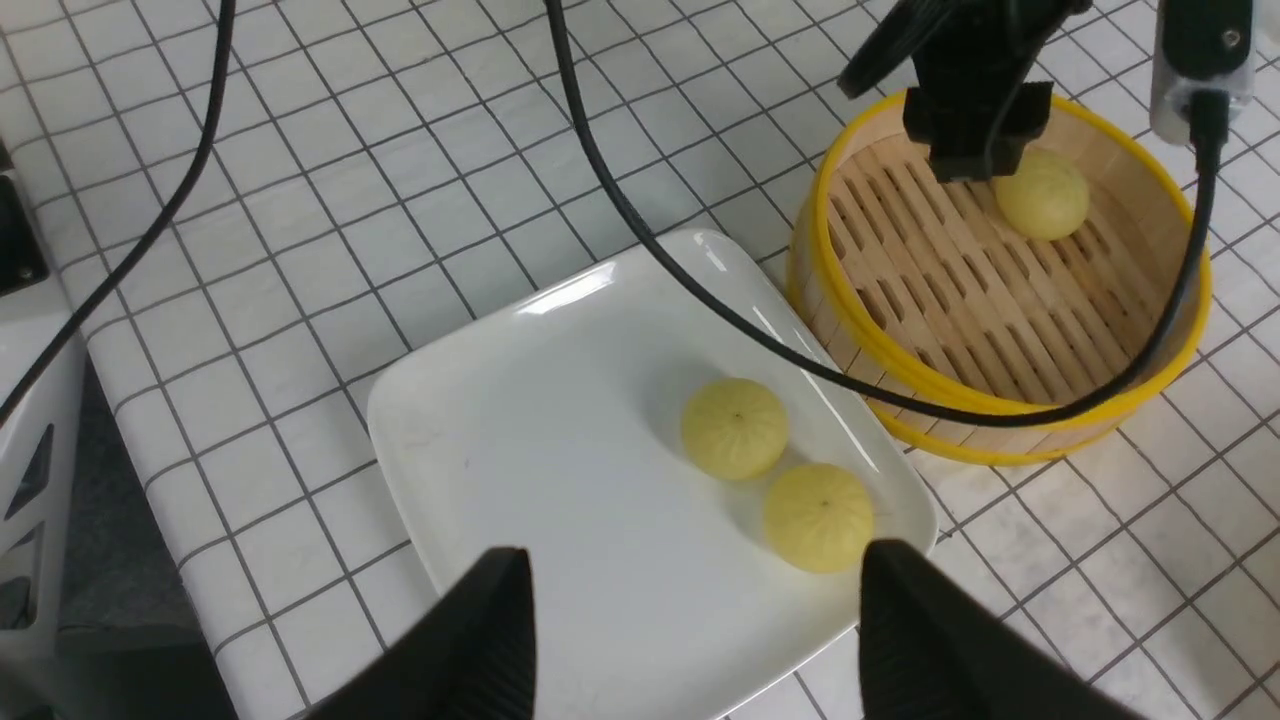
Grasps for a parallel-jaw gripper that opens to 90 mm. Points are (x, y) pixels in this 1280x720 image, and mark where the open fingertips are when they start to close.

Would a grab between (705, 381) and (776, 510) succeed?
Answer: No

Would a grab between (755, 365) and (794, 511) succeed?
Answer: No

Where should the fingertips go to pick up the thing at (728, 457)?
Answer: [[670, 421], [793, 450]]

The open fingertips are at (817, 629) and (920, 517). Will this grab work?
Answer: No

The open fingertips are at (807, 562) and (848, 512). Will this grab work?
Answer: No

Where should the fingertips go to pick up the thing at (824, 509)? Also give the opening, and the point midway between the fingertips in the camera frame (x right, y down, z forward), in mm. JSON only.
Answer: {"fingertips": [[729, 529], [894, 519]], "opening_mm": 87, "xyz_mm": [80, 77, 471]}

